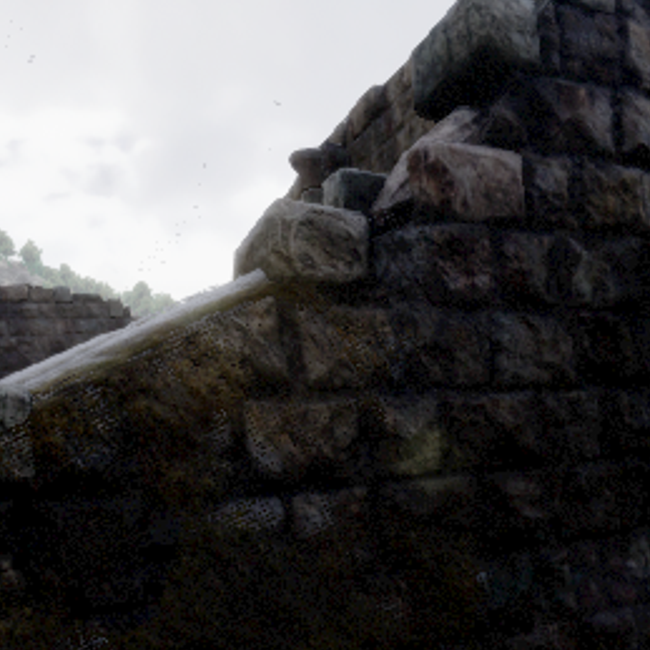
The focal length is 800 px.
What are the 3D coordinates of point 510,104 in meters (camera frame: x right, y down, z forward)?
(0.99, -1.11, 4.41)

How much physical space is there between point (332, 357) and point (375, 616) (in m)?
1.21

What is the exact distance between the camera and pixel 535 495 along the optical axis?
4.02 metres

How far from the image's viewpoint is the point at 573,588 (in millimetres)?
3978

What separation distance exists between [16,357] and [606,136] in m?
19.9

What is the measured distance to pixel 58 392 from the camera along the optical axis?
137 inches

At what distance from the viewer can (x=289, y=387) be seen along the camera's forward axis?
3718 mm

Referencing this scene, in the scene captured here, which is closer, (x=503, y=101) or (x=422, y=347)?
(x=422, y=347)

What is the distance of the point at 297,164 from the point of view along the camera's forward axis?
14.8 m

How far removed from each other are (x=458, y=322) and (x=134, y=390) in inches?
60.8

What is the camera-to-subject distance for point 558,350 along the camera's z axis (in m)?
4.25

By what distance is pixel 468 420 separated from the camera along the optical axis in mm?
3977

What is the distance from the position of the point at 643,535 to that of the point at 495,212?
195cm

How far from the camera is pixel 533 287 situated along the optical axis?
168 inches

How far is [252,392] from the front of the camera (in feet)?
12.0

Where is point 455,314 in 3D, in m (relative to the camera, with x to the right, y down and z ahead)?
(0.66, -0.04, 4.08)

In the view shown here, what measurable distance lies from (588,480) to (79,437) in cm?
249

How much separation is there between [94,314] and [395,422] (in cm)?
2019

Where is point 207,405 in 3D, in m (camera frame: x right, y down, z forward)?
(-0.47, 0.36, 3.58)
